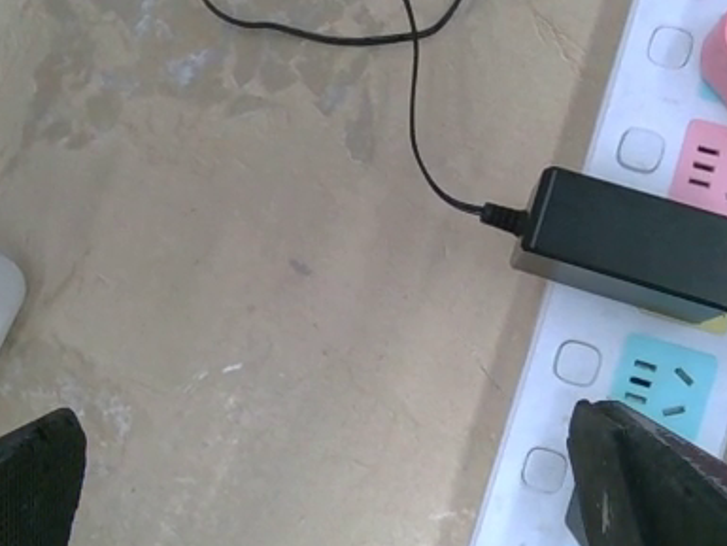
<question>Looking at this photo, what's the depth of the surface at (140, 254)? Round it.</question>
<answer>About 15 inches</answer>
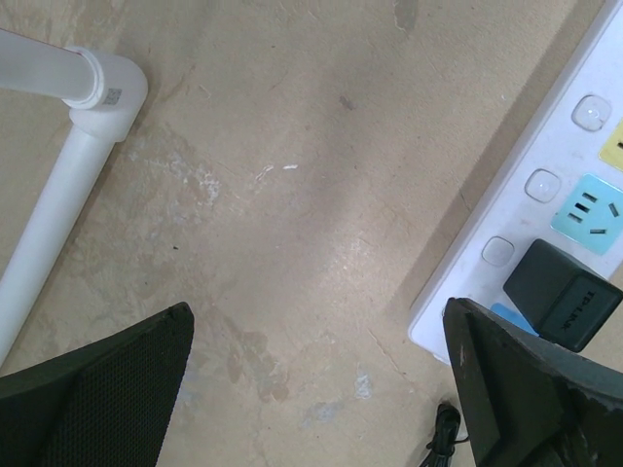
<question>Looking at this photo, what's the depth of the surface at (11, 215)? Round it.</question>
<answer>About 13 inches</answer>
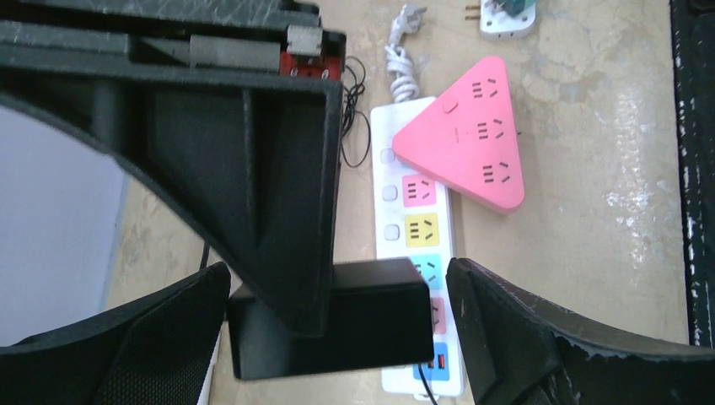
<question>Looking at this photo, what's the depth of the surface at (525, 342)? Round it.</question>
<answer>About 3 inches</answer>
